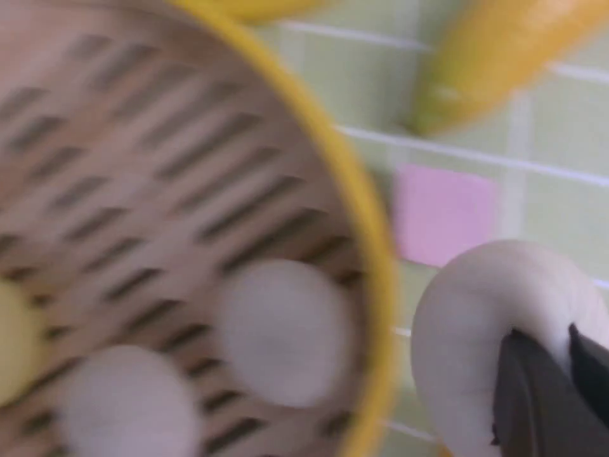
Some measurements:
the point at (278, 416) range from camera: 0.22 m.
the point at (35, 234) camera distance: 0.24 m.
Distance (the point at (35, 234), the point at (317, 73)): 0.13 m.
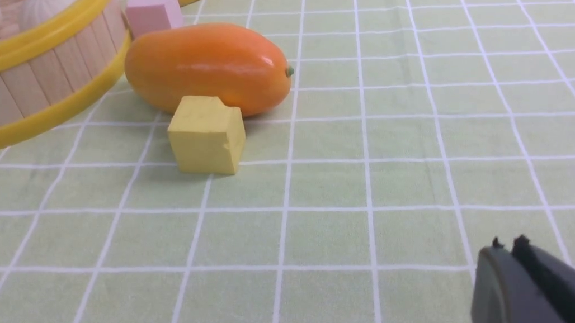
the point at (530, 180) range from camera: 0.28 m.
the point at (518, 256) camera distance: 0.09 m.
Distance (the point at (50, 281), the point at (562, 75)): 0.35 m.
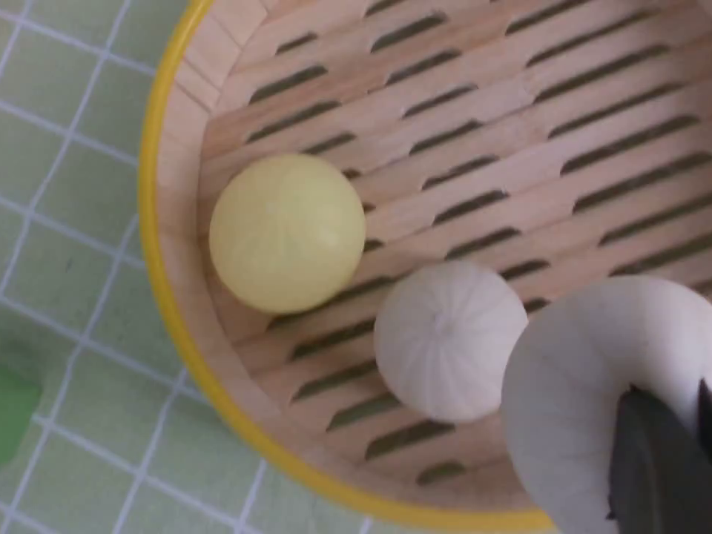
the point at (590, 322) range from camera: 0.12 m.
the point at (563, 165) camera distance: 0.24 m.
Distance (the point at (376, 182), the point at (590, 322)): 0.15 m.
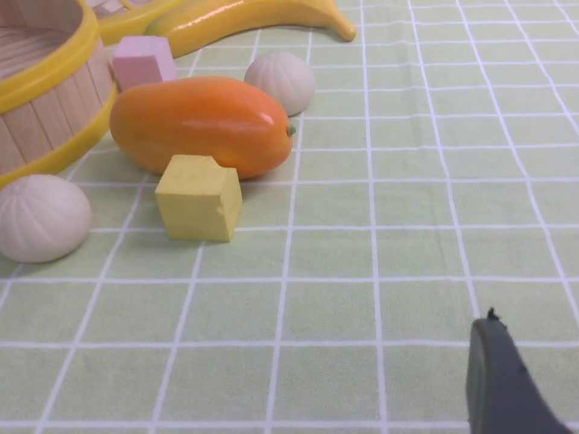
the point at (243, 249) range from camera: 0.30 m.
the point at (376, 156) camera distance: 0.35 m.
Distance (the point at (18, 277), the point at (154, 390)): 0.11 m.
